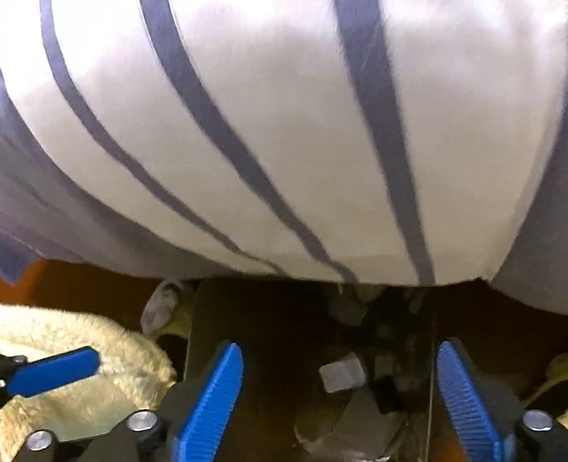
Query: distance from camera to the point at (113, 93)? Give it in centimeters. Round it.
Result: 11 cm
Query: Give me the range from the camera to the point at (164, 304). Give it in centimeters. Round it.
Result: 51 cm
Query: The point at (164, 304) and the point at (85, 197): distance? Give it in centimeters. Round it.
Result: 35 cm
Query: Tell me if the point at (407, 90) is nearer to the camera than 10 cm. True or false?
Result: True
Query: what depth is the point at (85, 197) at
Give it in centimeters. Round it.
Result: 19 cm
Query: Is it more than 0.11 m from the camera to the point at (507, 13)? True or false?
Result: False
